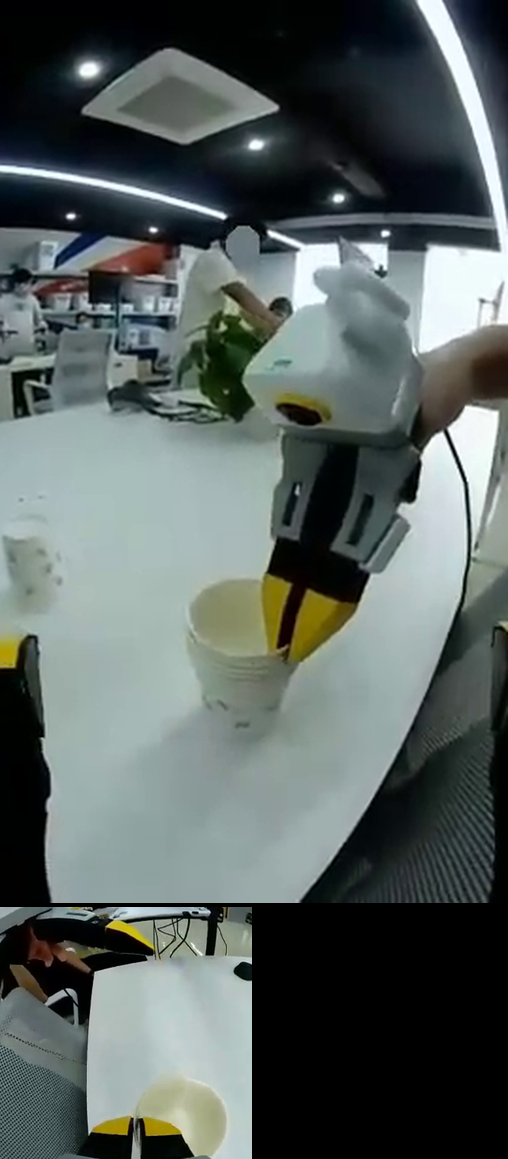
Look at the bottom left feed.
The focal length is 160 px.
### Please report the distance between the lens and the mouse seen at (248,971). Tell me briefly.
Estimated at 32.6 cm.

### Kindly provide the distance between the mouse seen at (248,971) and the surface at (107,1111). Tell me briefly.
Approximately 47.9 cm.

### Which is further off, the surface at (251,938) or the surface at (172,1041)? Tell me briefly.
Looks like the surface at (251,938).

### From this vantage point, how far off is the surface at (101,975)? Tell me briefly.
That's 43.5 cm.

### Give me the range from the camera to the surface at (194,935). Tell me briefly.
Somewhere near 219.1 cm.

